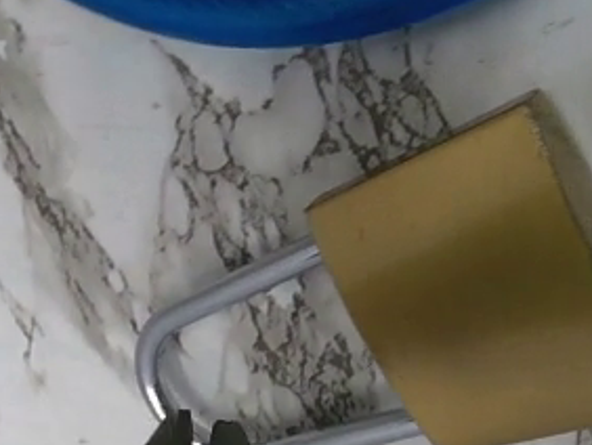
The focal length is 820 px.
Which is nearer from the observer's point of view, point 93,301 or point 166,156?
point 166,156

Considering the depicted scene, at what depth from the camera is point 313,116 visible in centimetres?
16.1

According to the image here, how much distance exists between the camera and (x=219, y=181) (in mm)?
176

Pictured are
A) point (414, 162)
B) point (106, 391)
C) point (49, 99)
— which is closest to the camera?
point (414, 162)

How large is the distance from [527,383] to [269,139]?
0.068m

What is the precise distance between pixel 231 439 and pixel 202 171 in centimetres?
6.8

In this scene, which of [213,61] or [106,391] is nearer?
[213,61]

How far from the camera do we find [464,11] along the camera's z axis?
14.1 centimetres

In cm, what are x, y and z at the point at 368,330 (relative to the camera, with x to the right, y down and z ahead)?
(1.3, 2.0, 15.1)

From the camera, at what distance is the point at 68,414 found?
0.756 ft

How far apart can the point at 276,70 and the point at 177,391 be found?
8.8 cm

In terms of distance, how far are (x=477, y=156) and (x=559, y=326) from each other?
0.102 feet

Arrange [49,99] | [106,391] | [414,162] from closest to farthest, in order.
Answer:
[414,162] < [49,99] < [106,391]

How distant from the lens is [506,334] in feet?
0.462

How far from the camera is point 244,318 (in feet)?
0.613

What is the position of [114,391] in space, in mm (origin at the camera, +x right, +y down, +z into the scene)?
(-49, 46, 217)

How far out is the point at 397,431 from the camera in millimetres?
176

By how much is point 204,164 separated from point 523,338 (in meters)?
0.075

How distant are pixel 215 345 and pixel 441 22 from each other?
0.298ft

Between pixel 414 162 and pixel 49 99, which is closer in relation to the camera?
pixel 414 162

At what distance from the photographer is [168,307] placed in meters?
0.192

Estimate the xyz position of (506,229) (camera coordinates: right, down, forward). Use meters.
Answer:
(0.033, 0.001, 0.135)

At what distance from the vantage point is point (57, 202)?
0.657 ft
